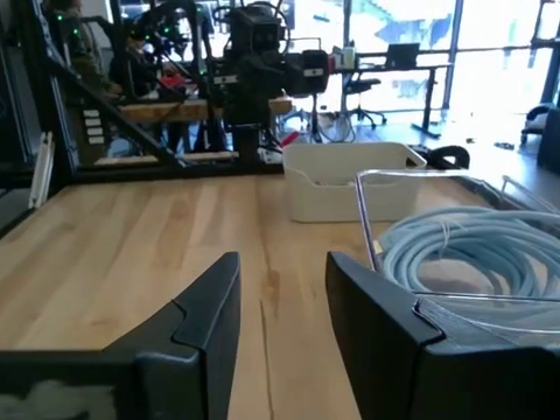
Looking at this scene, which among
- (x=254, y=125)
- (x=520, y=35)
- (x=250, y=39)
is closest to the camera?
(x=250, y=39)

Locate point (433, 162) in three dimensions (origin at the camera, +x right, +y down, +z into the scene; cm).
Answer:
(29.8, -9.2, 75.9)

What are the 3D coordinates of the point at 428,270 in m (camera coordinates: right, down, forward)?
(0.161, 0.065, 0.423)

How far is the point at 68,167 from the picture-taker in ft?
2.28

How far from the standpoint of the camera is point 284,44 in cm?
57.8

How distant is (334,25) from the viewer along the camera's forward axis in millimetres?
4282

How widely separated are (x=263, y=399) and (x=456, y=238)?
214 mm

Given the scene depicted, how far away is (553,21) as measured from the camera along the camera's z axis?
389.6 cm

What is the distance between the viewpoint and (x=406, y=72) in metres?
4.45

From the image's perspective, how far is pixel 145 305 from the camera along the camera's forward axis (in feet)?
1.23

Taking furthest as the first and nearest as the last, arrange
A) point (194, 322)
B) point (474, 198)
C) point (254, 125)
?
point (254, 125), point (474, 198), point (194, 322)

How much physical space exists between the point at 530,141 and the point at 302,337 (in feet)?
14.63

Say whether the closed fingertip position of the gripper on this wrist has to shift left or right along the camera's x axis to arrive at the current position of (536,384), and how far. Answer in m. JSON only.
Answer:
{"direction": "right", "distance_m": 0.025}

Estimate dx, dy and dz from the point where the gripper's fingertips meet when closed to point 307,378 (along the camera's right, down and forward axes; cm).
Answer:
(1.7, 11.1, 18.2)

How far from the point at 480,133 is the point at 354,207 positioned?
4.33m

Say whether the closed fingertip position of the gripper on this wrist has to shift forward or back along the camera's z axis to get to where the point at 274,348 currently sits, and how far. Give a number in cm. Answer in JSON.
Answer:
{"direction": "forward", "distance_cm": 21.2}

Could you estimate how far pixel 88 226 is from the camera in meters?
0.55

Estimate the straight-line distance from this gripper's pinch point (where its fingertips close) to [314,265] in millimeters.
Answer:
338

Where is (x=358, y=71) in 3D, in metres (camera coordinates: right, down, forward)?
(0.873, -1.544, 4.287)

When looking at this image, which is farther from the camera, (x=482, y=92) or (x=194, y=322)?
(x=482, y=92)

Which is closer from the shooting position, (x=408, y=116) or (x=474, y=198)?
(x=474, y=198)

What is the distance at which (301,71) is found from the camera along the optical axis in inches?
22.34

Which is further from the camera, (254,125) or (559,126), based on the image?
(559,126)

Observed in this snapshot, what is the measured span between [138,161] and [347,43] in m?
4.12

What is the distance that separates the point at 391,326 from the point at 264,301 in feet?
1.03

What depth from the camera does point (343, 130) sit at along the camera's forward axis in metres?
3.93

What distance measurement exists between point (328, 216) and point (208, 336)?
48.6 centimetres
